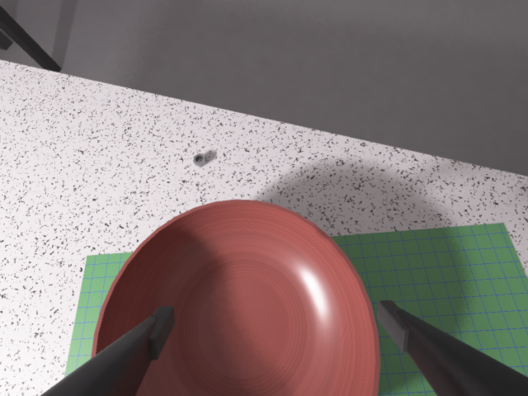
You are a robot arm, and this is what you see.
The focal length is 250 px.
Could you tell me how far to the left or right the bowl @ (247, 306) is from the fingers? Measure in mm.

19 mm to the left

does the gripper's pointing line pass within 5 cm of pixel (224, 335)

no

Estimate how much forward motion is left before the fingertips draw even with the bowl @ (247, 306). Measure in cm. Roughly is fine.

roughly 8 cm

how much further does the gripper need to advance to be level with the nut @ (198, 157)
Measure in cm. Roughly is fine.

roughly 16 cm

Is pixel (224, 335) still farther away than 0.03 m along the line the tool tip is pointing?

yes

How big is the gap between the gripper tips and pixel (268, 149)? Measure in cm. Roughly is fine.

roughly 19 cm

